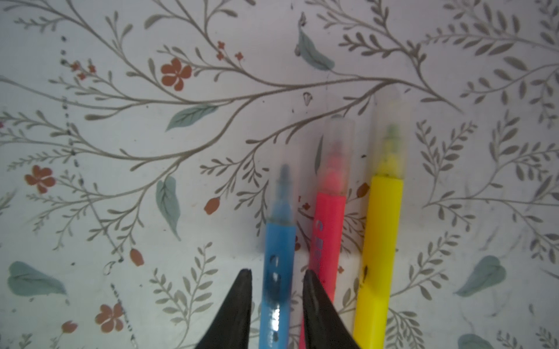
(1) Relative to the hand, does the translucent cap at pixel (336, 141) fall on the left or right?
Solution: right
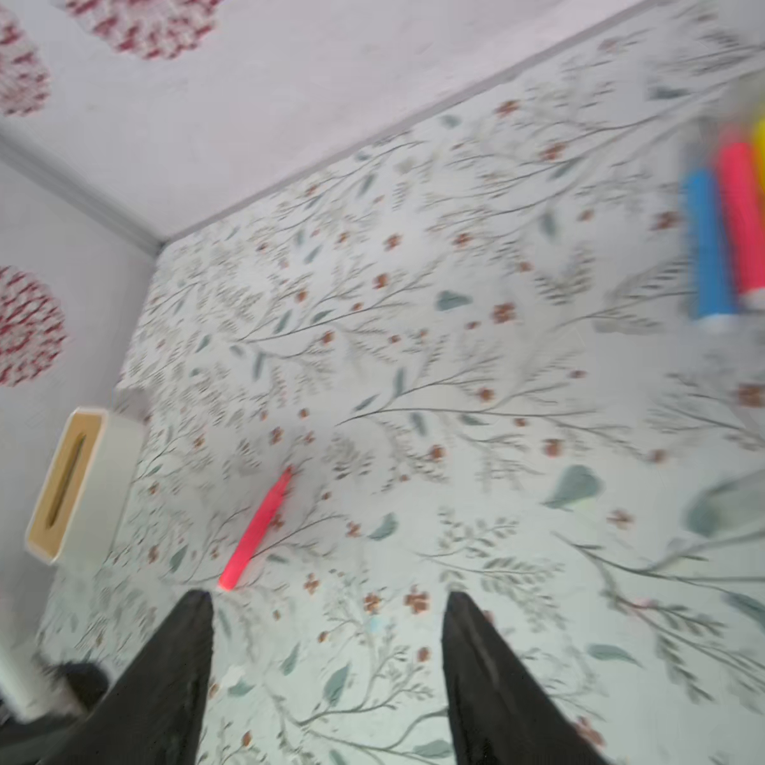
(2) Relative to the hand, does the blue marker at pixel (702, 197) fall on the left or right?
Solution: right
